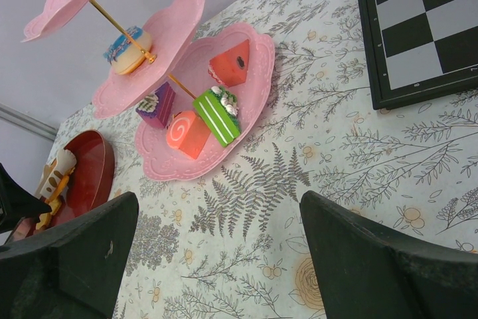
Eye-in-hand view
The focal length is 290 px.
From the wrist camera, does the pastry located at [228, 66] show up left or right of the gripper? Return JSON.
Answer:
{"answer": "right"}
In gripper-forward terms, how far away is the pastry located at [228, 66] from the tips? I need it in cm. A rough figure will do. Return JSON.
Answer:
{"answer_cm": 26}
